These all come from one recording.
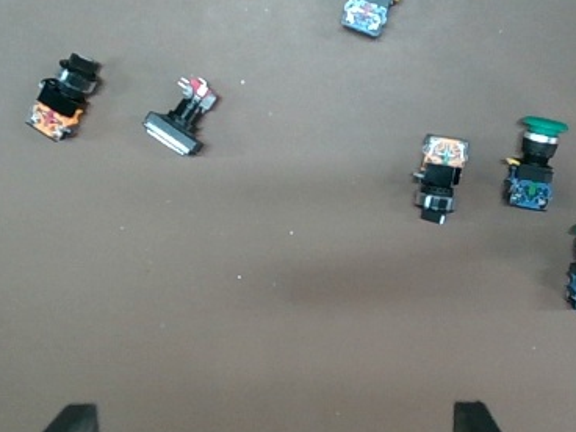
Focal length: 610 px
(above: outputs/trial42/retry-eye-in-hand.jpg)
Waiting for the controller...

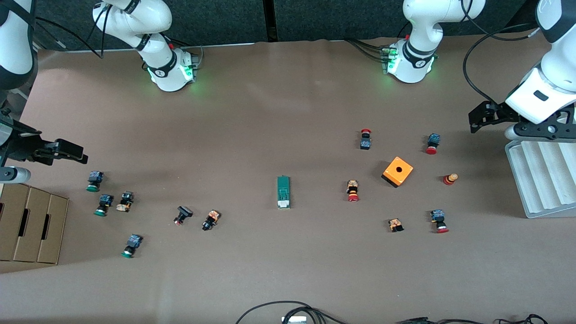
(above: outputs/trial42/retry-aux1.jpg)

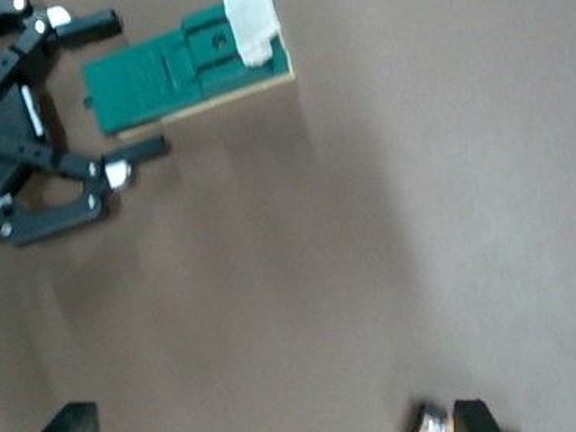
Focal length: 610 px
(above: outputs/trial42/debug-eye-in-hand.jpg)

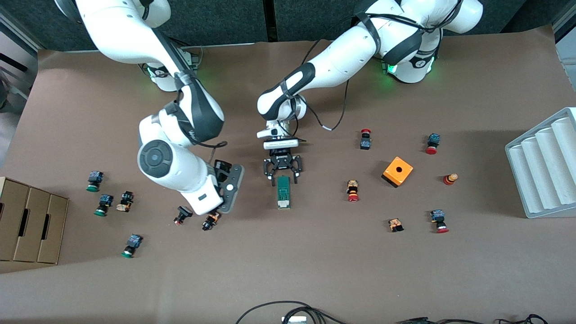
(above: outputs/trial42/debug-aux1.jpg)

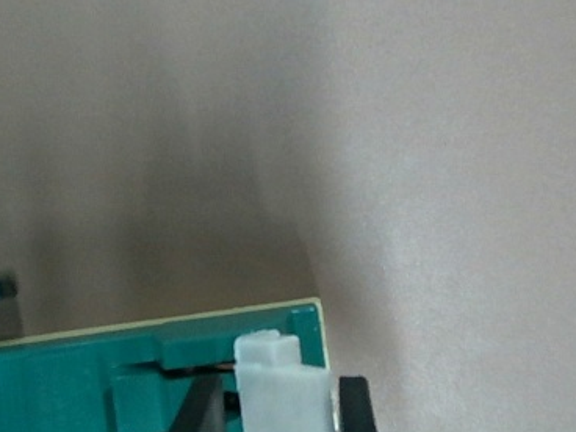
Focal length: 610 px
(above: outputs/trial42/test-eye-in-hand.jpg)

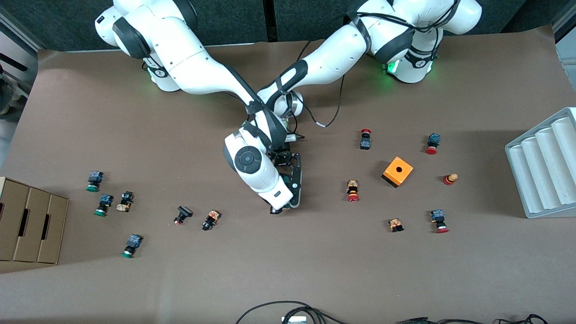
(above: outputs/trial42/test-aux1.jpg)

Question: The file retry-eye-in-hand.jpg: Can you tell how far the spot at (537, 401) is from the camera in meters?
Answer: 0.591m.

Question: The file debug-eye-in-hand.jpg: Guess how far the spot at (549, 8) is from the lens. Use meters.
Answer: 0.341m.

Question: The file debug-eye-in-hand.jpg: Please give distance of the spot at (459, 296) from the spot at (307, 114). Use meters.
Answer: 0.144m.

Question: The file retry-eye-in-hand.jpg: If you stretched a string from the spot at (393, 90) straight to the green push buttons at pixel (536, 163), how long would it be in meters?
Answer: 0.141m.

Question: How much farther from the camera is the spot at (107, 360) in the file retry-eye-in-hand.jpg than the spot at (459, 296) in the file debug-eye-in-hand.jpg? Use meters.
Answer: 0.266m.

